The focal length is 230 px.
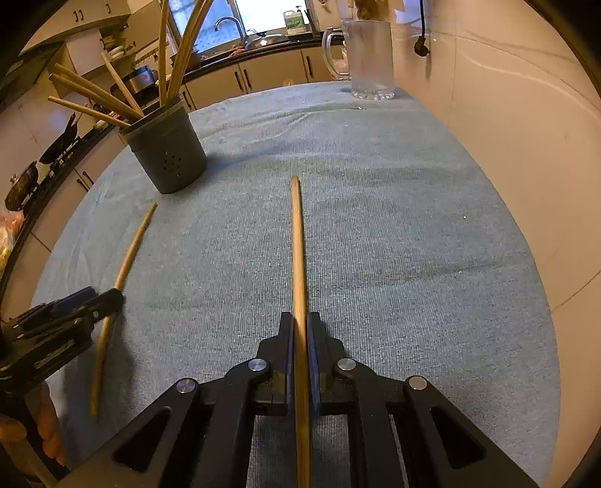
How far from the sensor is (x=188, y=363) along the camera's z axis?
12.6cm

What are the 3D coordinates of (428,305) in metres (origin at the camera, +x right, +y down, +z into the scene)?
(0.079, 0.028, 0.120)

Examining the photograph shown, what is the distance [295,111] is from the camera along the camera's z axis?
302mm

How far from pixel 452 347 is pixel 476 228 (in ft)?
0.328

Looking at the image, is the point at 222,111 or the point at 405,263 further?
the point at 222,111

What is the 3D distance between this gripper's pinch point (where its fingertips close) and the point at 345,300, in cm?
3.1

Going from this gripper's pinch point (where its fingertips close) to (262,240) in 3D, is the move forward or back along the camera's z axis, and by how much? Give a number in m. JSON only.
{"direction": "forward", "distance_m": 0.041}

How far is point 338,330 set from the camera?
4.86 inches

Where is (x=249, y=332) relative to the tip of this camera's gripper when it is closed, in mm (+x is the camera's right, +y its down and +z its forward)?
(-29, 8, 3)

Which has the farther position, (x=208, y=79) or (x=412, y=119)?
(x=208, y=79)

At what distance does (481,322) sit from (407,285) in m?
0.058

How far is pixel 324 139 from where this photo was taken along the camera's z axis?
23.7 cm

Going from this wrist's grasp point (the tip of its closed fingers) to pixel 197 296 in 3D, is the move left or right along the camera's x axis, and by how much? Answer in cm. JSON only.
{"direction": "left", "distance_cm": 7.1}

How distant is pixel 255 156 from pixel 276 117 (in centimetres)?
11.5

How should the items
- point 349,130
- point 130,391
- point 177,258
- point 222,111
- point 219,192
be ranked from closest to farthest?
point 130,391 < point 177,258 < point 219,192 < point 349,130 < point 222,111

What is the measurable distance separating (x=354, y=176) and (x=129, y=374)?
0.822 feet

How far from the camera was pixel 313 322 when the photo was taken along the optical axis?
112 millimetres

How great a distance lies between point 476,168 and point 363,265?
18.5 centimetres

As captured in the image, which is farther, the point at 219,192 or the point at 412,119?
the point at 412,119

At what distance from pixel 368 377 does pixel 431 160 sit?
0.219 m

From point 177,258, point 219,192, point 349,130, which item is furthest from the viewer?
point 349,130

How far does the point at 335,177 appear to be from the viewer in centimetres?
19.5

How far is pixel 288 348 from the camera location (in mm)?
87

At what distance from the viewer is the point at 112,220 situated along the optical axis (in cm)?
24.6

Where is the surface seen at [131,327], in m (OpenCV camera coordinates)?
(-0.134, 0.056, 0.147)

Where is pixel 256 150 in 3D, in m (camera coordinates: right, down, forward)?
(-0.046, -0.128, 0.248)

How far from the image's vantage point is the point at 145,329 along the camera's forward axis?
0.145 m
